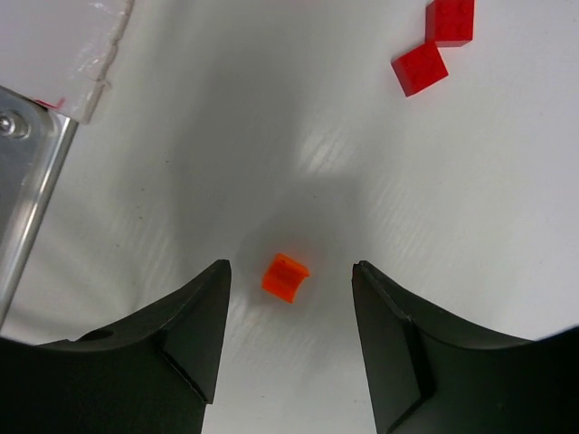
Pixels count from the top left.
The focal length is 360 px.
The distance from the camera to the spot at (185,71) is 14.4 cm.
The distance from the camera to the spot at (323,202) is 15.8 cm.
The distance from the camera to the spot at (333,192) is 15.7 cm.
The distance from the camera to the spot at (522,129) is 15.7 cm.
The distance from the camera to the spot at (409,353) is 7.4 cm.
The distance from the camera to the spot at (542,190) is 16.3 cm.
The spot at (402,124) is at a depth of 15.3 cm.
